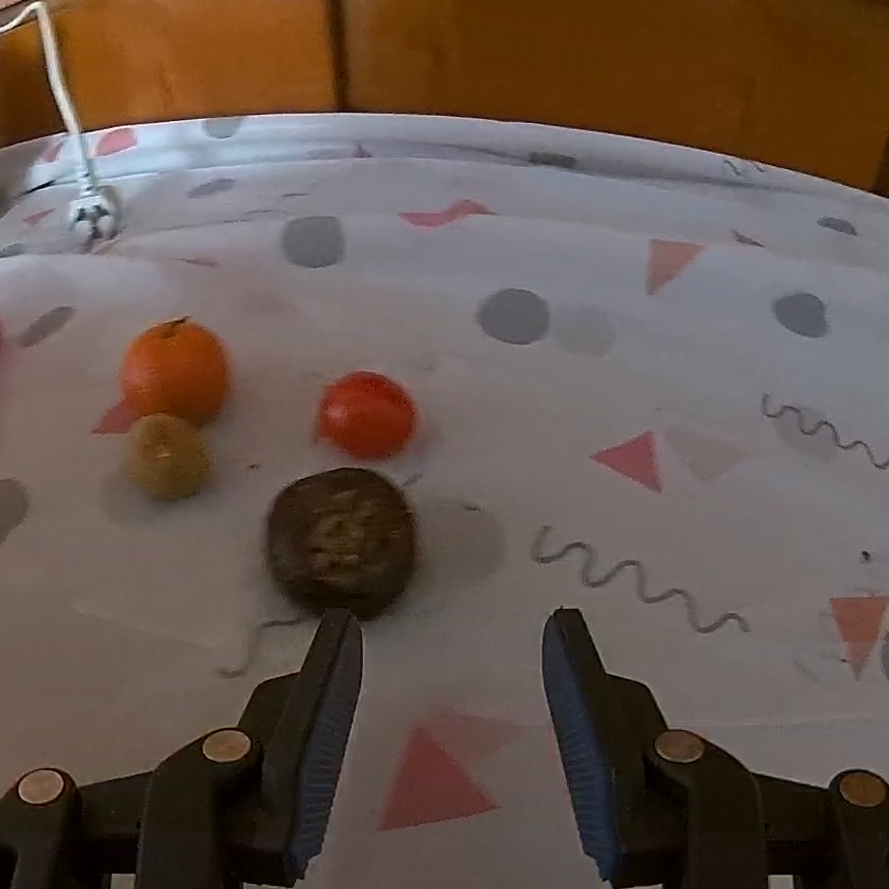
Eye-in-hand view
Operator: If the picture were flipped upside down, would the cut dark stub at pixel 341,544 be below the small red tomato-like fruit at pixel 364,410?
Robot: No
Operator: If a pointer moved straight across the picture from left to right, would it pass the cut dark stub at pixel 341,544 before the small yellow fruit at pixel 165,447?
Robot: No
Operator: Suppose a straight sweep across the picture passes the small yellow fruit at pixel 165,447 and then the cut dark stub at pixel 341,544. Does it end on the left or right side?
Robot: Right
Operator: If the screen darkens row by row starting at the bottom, which of the cut dark stub at pixel 341,544 or the small red tomato-like fruit at pixel 364,410 goes dark first?
Robot: The cut dark stub
